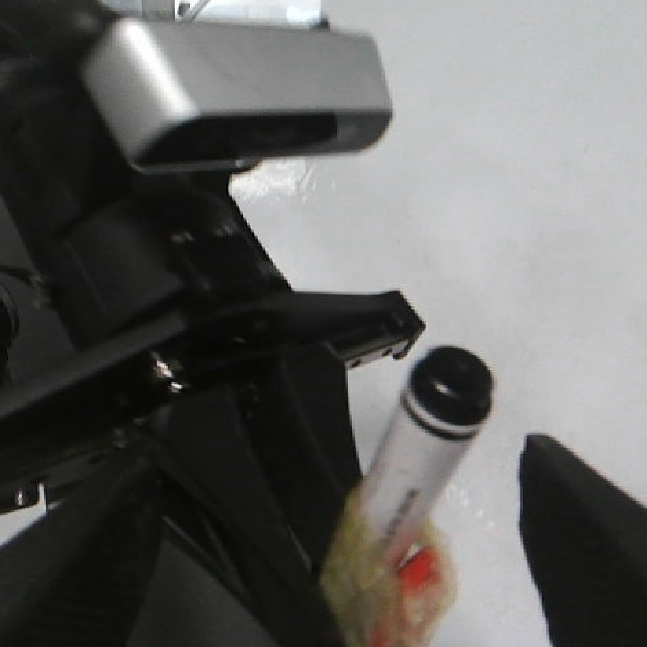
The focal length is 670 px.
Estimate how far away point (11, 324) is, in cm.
44.8
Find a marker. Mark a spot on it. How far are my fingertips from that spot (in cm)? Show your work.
Where the fingertips would meet: pixel (350, 485), depth ≈ 11.7 cm
Marker: pixel (443, 409), depth ≈ 11.2 cm
Ahead = object depth − fingertip depth = 11.2 − 11.7 = -0.5 cm
Right of the fingertips ≈ 1.5 cm
Down from the fingertips ≈ -1.4 cm
Total distance = √(ahead² + right² + down²) = √((-0.5)² + 1.5² + (-1.4)²) = 2.1 cm
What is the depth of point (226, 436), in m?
0.160
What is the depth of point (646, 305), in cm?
30.8
